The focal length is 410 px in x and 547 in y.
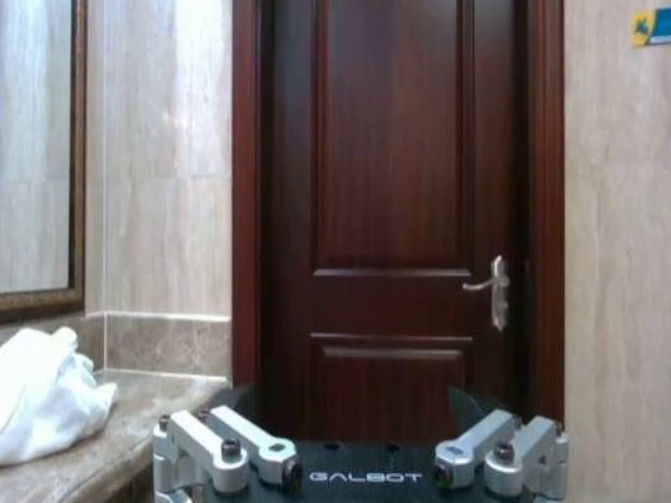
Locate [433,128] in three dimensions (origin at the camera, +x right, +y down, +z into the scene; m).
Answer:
(0.271, -0.255, 1.142)

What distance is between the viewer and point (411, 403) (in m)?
1.140

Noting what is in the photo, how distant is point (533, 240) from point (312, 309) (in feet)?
1.951

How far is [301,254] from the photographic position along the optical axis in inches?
46.52

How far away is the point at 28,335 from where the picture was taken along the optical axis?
0.713m

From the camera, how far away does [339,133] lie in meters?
1.176

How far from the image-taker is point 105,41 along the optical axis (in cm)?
118.2

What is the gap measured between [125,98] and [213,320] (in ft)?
1.784

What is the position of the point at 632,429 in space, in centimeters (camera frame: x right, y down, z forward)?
(70.4, 31.7, 96.9)

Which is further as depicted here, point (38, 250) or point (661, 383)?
point (38, 250)

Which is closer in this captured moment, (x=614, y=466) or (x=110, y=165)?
(x=614, y=466)

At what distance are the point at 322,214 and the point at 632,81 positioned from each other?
0.803 m

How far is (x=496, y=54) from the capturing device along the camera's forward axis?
1117 millimetres

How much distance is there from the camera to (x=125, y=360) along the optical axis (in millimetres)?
1119

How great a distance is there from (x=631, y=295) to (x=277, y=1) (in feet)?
3.604

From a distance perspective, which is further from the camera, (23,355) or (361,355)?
(361,355)

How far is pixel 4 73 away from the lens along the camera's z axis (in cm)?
120.2
